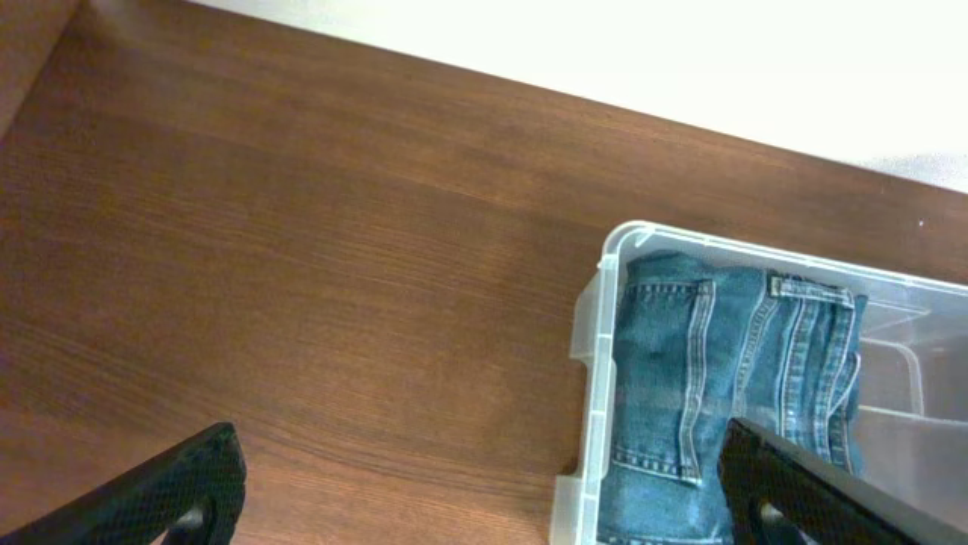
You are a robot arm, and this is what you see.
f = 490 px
Measured from the fingertips, the jeans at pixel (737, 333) are 32.3cm away.
